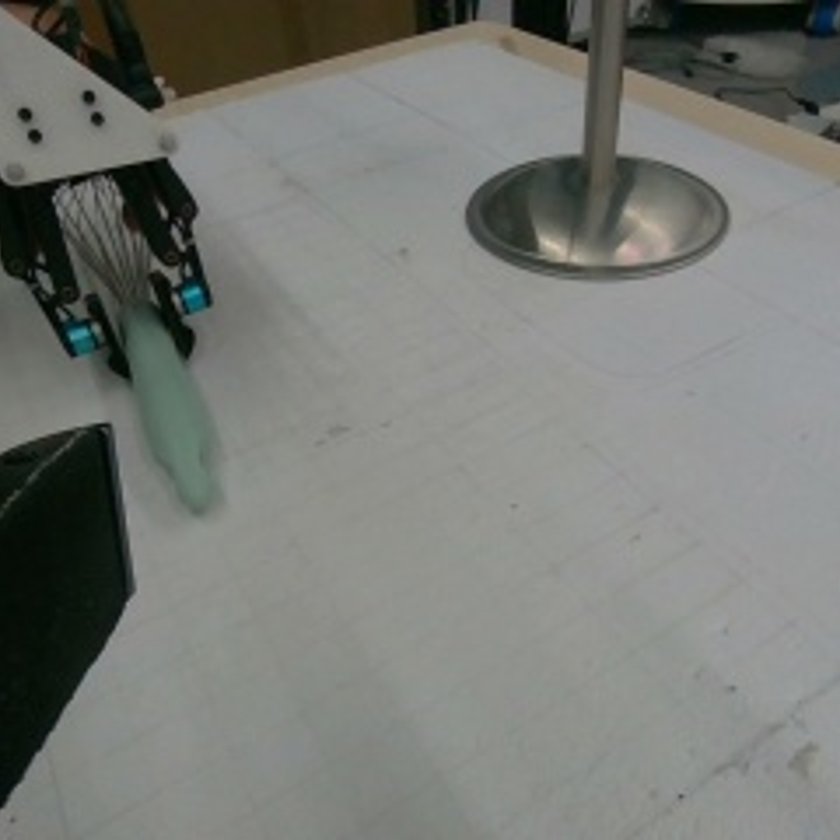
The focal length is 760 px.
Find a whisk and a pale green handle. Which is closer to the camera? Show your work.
Whisk: at (110, 246), depth: about 43.9 cm
Pale green handle: at (173, 404), depth: about 31.3 cm
Comparison: 31.3 < 43.9
Closer to the camera: pale green handle
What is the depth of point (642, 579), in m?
0.252
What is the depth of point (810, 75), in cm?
216.6
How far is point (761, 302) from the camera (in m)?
0.360
